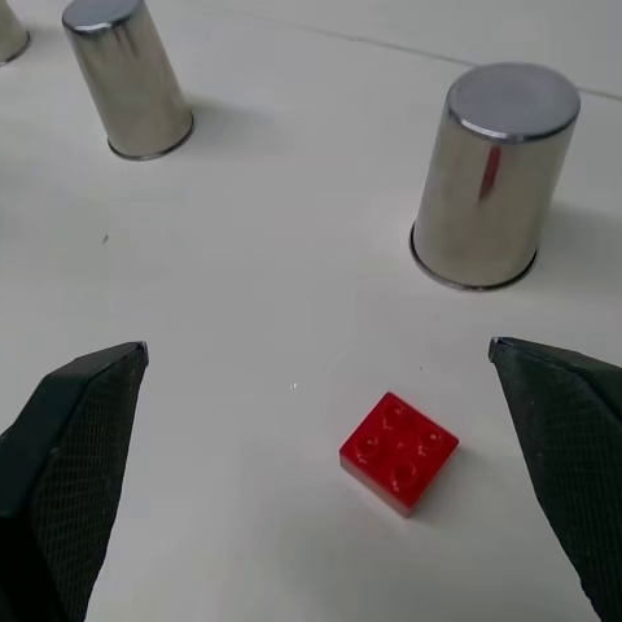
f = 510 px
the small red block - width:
0.03 metres.
